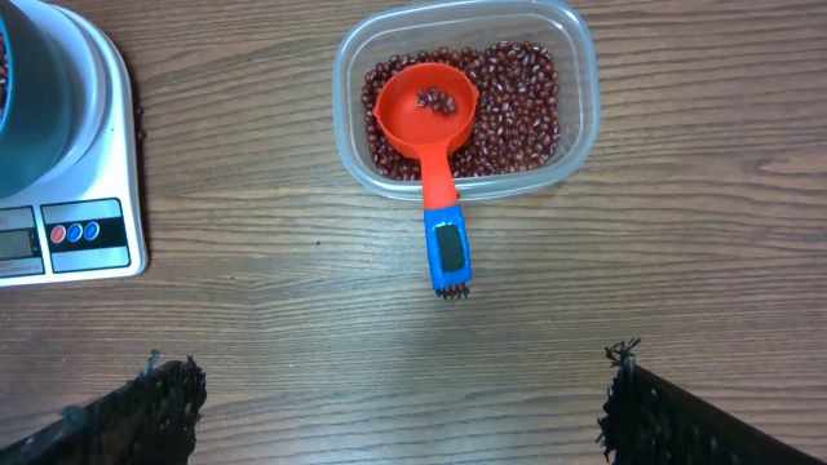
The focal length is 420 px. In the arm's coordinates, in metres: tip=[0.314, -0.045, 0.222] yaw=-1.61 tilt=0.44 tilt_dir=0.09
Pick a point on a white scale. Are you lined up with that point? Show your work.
White scale: at (70, 218)
Spot straight below the gripper: (429, 278)
Offset right in the picture ≈ -0.283 m
Offset up in the picture ≈ 0.044 m
Picture right, in the arm's axes = (cos(yaw), sin(yaw)) = (cos(-1.61), sin(-1.61)) = (-0.039, -0.999)
Picture up, in the arm's axes = (-sin(yaw), cos(yaw)) = (0.999, -0.039)
Move = offset right · picture right + offset up · picture up = -0.283 · (-0.039, -0.999) + 0.044 · (0.999, -0.039) = (0.055, 0.281) m
New position = tip + move = (0.314, -0.045) + (0.055, 0.281) = (0.369, 0.236) m
Length of the move = √(0.055² + 0.281²) = 0.286 m
Lined up (within 0.02 m)? 0.286 ≥ 0.02, so no
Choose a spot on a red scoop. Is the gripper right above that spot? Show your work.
Red scoop: at (403, 118)
Spot straight below the gripper: (429, 278)
Offset right in the picture ≈ -0.019 m
Offset up in the picture ≈ 0.115 m
Picture right, in the arm's axes = (cos(yaw), sin(yaw)) = (cos(-1.61), sin(-1.61)) = (-0.039, -0.999)
Picture up, in the arm's axes = (-sin(yaw), cos(yaw)) = (0.999, -0.039)
Move = offset right · picture right + offset up · picture up = -0.019 · (-0.039, -0.999) + 0.115 · (0.999, -0.039) = (0.116, 0.014) m
New position = tip + move = (0.314, -0.045) + (0.116, 0.014) = (0.430, -0.031) m
Length of the move = √(0.116² + 0.014²) = 0.117 m
Lined up (within 0.02 m)? 0.117 ≥ 0.02, so no
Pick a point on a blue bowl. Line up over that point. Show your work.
Blue bowl: at (35, 124)
Spot straight below the gripper: (429, 278)
Offset right in the picture ≈ -0.249 m
Offset up in the picture ≈ 0.101 m
Picture right, in the arm's axes = (cos(yaw), sin(yaw)) = (cos(-1.61), sin(-1.61)) = (-0.039, -0.999)
Picture up, in the arm's axes = (-sin(yaw), cos(yaw)) = (0.999, -0.039)
Move = offset right · picture right + offset up · picture up = -0.249 · (-0.039, -0.999) + 0.101 · (0.999, -0.039) = (0.111, 0.245) m
New position = tip + move = (0.314, -0.045) + (0.111, 0.245) = (0.425, 0.200) m
Length of the move = √(0.111² + 0.245²) = 0.269 m
Lined up already (within 0.02 m)? 0.269 ≥ 0.02, so no
